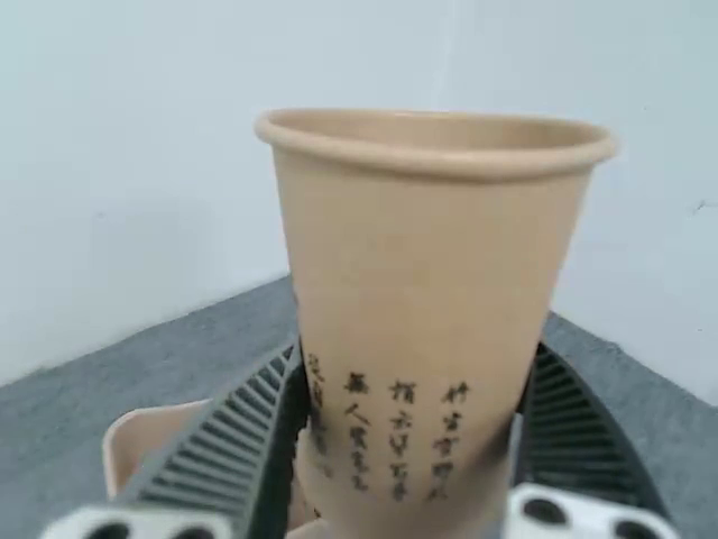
> Which is at less depth: point (21,279) or point (679,17)?
Point (21,279).
> Point (153,37) and point (21,279): distance?
~20.2 centimetres
> Report the depth value at point (153,37).
Point (153,37) sits about 36.7 centimetres away.
> How far is point (579,281) located from point (679,17)?
Best guess: 27.8 centimetres.
